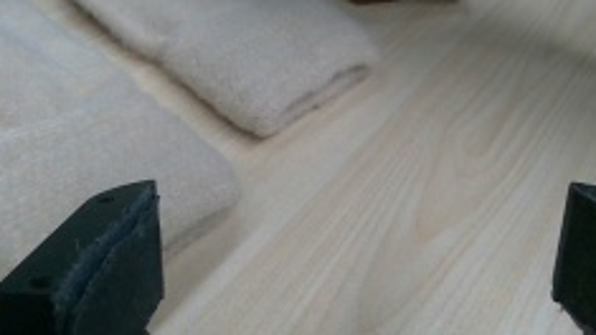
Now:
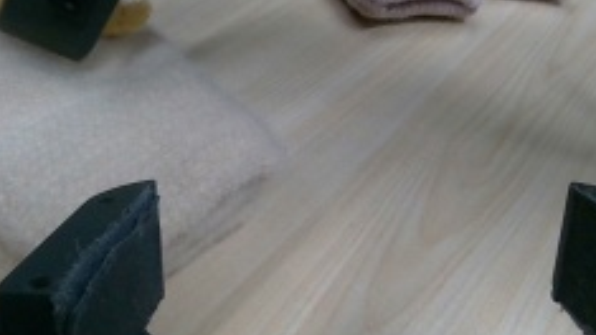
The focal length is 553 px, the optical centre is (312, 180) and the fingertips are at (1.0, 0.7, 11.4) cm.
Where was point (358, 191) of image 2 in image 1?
[350, 183]
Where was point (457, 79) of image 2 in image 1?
[453, 62]
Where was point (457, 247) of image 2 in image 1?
[455, 241]
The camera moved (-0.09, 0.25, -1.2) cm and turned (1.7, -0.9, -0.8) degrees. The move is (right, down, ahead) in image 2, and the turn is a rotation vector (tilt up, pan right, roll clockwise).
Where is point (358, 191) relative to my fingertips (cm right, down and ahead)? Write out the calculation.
Same point in image 1: (350, 183)
Lens distortion: small
Without the rotation = (350, 183) rotated by (-1.7, 0.9, 0.8) degrees = (359, 200)
Parallax in y = 200 - 191 = 9 px, too small to triangulate
Depth by eye ≈ 20.6 cm
Right of the camera = (x - centre x) × depth / focal length = (358 - 312) × 20.6 / 553 = 1.7 cm
Down from the camera = (y - centre y) × depth / focal length = (191 - 180) × 20.6 / 553 = 0.4 cm
Offset = (right, down, depth) - fingertips = (1.7, 0.4, 20.6) - (1.0, 0.7, 11.4) = (0.7, -0.3, 9.2) cm
Would the fingertips close on that exact spot? no
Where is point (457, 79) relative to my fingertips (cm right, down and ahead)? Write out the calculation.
Same point in image 1: (453, 62)
Lens distortion: small
Without the rotation = (453, 62) rotated by (-1.7, 0.9, 0.8) degrees = (463, 81)
Parallax in x = 463 - 457 = 6 px, too small to triangulate
Depth by eye ≈ 27.0 cm
Right of the camera = (x - centre x) × depth / focal length = (457 - 312) × 27.0 / 553 = 7.1 cm
Down from the camera = (y - centre y) × depth / focal length = (79 - 180) × 27.0 / 553 = -4.9 cm
Offset = (right, down, depth) - fingertips = (7.1, -4.9, 27.0) - (1.0, 0.7, 11.4) = (6.1, -5.6, 15.6) cm
Would the fingertips close on that exact spot? no
